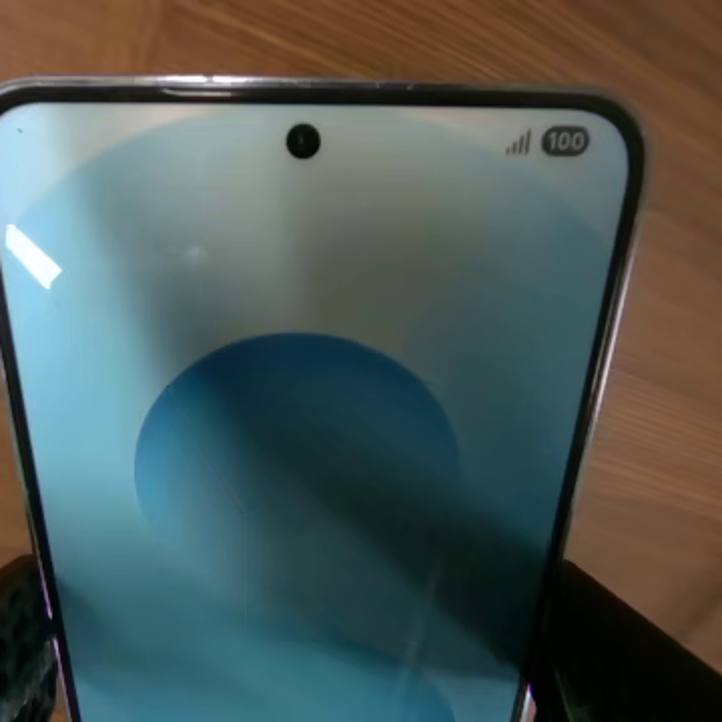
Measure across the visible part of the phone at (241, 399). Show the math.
Real span ≈ 7.0 cm
Edge pixels: (9, 399), (598, 399)
Span in the image = 598 - 9 = 589 px
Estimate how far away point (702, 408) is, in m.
0.288
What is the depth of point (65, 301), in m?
0.073
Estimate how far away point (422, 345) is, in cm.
7.3
